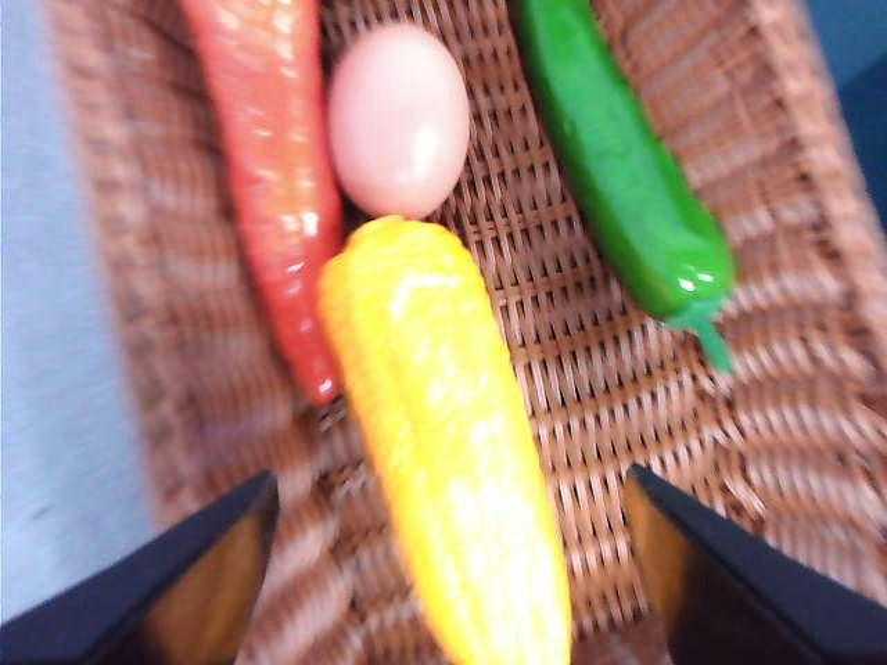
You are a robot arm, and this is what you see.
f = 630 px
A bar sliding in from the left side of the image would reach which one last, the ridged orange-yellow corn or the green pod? the green pod
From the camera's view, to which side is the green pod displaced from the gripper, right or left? right
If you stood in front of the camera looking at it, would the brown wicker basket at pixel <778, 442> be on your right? no
